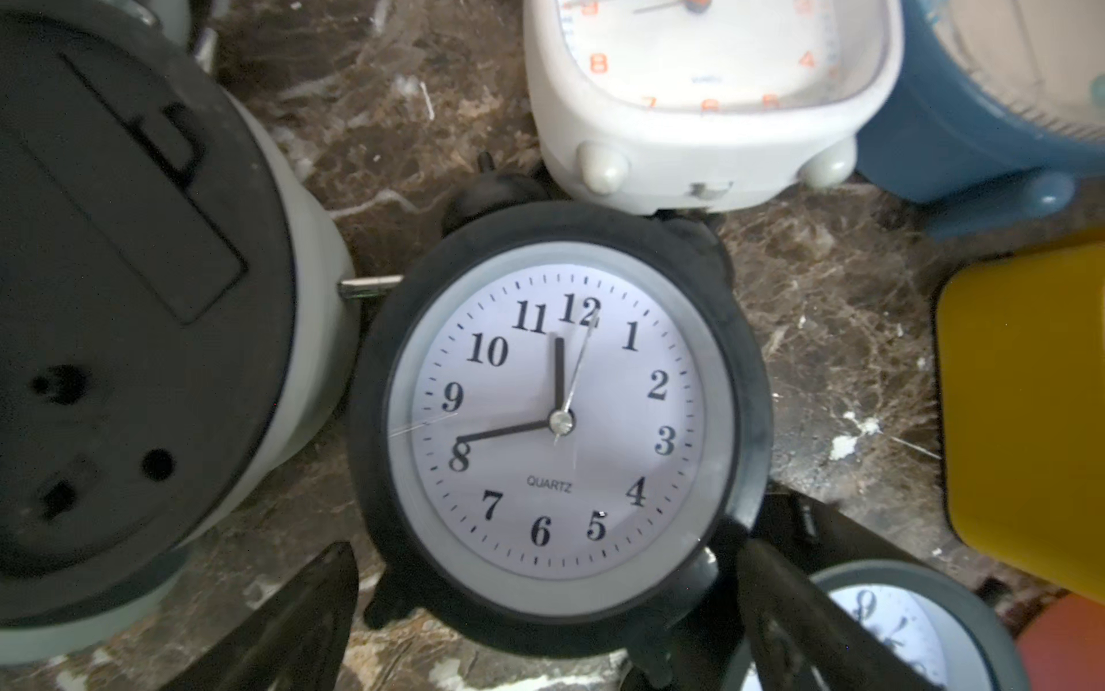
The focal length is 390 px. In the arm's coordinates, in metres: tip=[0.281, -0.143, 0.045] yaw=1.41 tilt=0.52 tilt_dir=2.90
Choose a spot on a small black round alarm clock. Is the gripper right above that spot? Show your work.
Small black round alarm clock: at (555, 418)
Where the gripper would land: (547, 553)
Offset right in the image ≈ 0.002 m
Offset up in the image ≈ 0.033 m
Image right, in the arm's axes = (cos(yaw), sin(yaw)) = (cos(1.41), sin(1.41)) = (0.160, 0.987)
Image up, in the arm's axes = (-sin(yaw), cos(yaw)) = (-0.987, 0.160)
Move = offset right × image right + offset up × image up = 0.002 × (0.160, 0.987) + 0.033 × (-0.987, 0.160) = (-0.032, 0.007) m
New position = tip + move = (0.281, -0.143) + (-0.032, 0.007) = (0.249, -0.136) m
Distance to move = √((-0.032)² + 0.007²) = 0.033 m
Lined up (within 0.02 m)? 0.033 ≥ 0.02, so no
